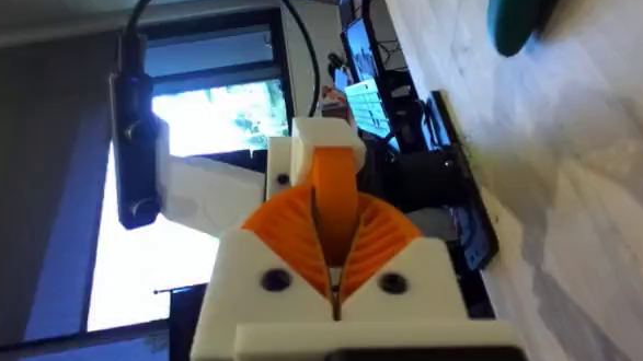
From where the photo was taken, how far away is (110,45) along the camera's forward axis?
135.48 inches

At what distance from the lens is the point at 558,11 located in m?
0.235

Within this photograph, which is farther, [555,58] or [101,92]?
[101,92]

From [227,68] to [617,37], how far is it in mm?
3321

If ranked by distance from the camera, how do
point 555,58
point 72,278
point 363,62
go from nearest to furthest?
point 555,58 < point 363,62 < point 72,278

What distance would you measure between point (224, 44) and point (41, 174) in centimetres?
164.3

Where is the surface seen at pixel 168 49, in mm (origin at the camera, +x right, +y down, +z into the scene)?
(-1270, -1087, 3317)

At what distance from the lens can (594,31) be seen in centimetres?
20.9

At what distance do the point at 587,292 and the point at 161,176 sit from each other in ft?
1.059

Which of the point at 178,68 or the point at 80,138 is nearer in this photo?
the point at 80,138

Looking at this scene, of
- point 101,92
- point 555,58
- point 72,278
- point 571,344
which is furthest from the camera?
point 101,92

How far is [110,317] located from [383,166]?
7.880ft

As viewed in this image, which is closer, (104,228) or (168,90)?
(104,228)

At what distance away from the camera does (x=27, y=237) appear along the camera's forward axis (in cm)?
257.6

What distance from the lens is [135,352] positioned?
7.083 ft

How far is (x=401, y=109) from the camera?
2.401 feet

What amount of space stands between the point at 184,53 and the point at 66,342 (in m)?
2.237

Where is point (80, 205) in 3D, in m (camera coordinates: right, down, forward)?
(-1.603, 0.163, 2.701)

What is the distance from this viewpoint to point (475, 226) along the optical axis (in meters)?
0.396

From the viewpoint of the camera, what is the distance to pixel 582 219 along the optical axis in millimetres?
245

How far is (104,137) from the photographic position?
9.823 feet

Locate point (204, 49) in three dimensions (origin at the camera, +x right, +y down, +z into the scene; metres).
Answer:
(-0.966, -1.082, 3.297)

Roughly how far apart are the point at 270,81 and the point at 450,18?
298.2 cm
